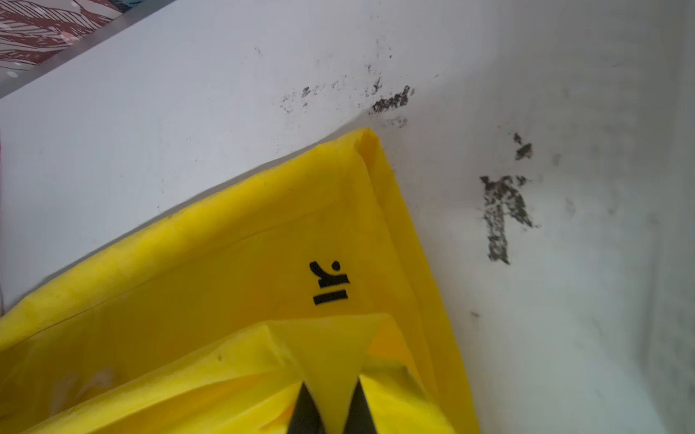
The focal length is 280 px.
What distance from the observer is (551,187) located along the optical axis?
0.16 meters

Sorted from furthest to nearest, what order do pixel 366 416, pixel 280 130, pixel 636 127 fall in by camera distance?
pixel 280 130 → pixel 636 127 → pixel 366 416

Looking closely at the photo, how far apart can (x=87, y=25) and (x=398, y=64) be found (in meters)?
0.36

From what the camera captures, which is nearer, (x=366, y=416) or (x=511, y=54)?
(x=366, y=416)

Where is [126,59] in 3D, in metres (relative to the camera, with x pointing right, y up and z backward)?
(-0.213, 0.142, -0.251)

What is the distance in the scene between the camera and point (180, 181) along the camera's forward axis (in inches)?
9.03

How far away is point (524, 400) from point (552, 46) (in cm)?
18.1

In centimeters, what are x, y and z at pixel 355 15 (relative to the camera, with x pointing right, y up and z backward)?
(0.5, 13.1, -18.8)

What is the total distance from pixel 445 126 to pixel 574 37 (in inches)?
2.97

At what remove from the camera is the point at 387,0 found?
182 millimetres

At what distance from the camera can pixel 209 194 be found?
22.0 cm

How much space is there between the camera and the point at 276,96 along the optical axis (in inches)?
8.04

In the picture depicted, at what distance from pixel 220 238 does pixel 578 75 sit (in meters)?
0.24

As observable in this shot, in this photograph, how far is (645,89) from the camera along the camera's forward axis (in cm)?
14.5

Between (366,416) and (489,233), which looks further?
(489,233)

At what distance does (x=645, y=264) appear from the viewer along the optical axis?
145 millimetres

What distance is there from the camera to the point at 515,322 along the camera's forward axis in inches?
6.33

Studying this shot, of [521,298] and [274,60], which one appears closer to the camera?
[521,298]

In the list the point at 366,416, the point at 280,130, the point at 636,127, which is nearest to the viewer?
the point at 366,416

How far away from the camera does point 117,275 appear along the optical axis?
0.748 ft

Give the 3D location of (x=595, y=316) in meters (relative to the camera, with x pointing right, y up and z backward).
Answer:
(0.125, -0.047, -0.151)

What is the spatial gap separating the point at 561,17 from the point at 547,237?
4.44 inches

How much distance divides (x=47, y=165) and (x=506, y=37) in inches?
17.25
